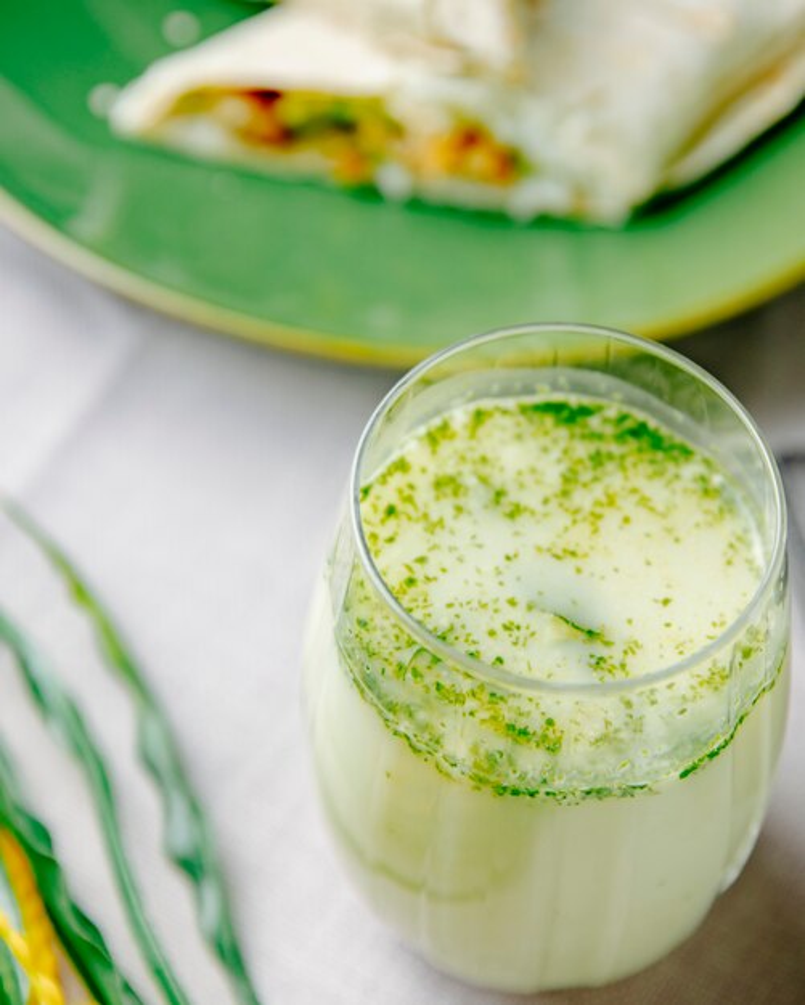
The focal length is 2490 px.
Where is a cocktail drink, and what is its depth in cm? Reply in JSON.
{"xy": [551, 654], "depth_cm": 38.6}
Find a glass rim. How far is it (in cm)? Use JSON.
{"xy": [567, 684], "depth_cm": 36.0}
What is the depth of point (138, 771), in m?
0.48
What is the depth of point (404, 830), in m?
0.40
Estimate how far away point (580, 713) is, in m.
0.37
